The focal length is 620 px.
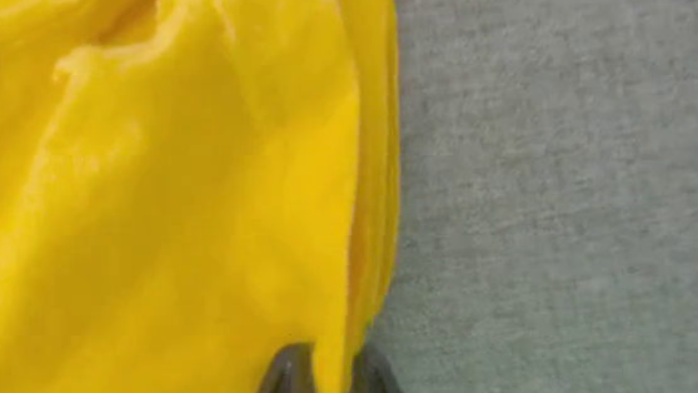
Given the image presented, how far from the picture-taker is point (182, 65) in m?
0.089

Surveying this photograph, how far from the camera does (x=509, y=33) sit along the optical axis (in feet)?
0.334

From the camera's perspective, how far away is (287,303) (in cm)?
9.5

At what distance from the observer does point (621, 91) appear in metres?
0.100

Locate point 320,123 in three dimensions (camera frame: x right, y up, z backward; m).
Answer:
(-0.004, 0.010, -0.093)

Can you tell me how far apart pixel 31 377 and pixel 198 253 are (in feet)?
0.105

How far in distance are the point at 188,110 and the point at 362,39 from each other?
0.093ft

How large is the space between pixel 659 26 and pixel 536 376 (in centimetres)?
5.8

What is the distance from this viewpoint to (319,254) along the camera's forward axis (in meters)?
0.092

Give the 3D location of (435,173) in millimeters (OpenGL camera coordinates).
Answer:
(14, 3, -102)

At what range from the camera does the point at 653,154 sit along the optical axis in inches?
3.90

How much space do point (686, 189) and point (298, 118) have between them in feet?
0.200

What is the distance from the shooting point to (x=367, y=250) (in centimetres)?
9.2

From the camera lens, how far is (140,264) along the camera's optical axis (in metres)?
0.093

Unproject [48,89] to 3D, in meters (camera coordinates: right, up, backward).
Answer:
(-0.048, 0.017, -0.101)

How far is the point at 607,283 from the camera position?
100mm
